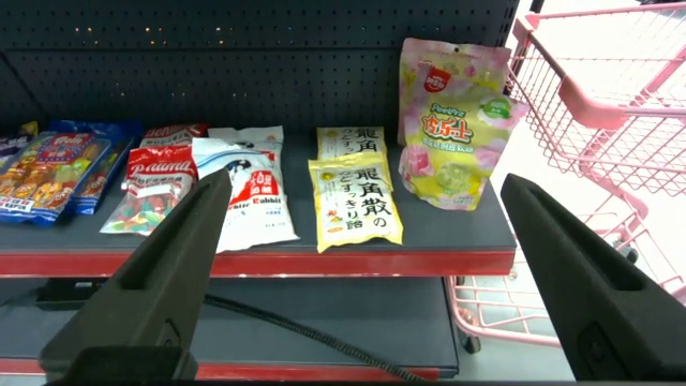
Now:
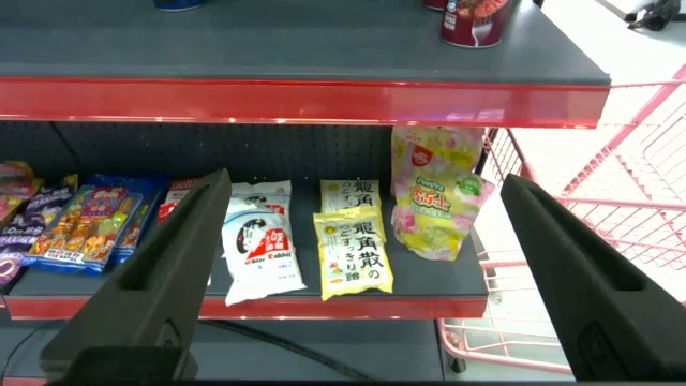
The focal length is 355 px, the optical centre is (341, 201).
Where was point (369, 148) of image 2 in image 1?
[372, 89]
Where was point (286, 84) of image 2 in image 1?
out of view
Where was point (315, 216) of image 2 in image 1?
[310, 162]
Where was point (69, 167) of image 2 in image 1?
[28, 114]
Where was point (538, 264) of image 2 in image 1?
on the gripper
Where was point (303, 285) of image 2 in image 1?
[295, 236]
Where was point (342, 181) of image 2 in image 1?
[342, 128]
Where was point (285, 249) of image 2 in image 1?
[274, 194]
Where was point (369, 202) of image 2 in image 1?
[373, 148]
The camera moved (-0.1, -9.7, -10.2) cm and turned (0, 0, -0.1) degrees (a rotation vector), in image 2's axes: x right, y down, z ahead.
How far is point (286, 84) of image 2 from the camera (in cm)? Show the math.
Same point in image 1: out of view, so can't triangulate
Depth ≈ 32.1 cm
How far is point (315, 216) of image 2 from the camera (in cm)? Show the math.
Same point in image 1: (310, 162)
Lens distortion: small
Corrected for the turn = (310, 162) rotated by (0, 0, 0.1) degrees = (310, 162)
Disparity in y = 162 - 216 = -54 px
Pixels from centre = 162 - 201 = -39 px
Depth = (focal length × move down - pixels from centre × move ahead) / disparity = (355 × (-9.7) - (-39) × (-10.2)) / (-54) = (-3443.5 - 397.8) / (-54) = -3841.3 / (-54) = 71.1 cm
